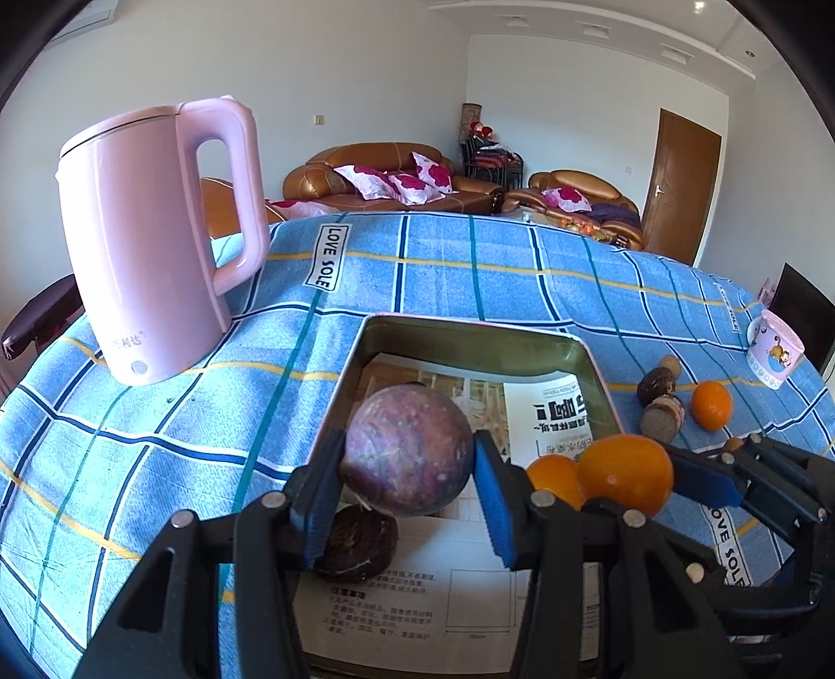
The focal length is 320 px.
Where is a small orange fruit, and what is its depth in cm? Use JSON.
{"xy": [627, 470], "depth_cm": 8.3}
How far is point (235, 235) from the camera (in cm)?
35.3
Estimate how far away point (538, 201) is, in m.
2.80
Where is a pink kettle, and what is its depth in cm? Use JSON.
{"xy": [152, 286], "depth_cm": 17.9}
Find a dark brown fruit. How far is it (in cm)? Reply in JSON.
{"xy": [360, 545], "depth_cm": 11.1}
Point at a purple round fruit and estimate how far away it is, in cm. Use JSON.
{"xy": [410, 456], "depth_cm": 9.6}
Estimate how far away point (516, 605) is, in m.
0.11
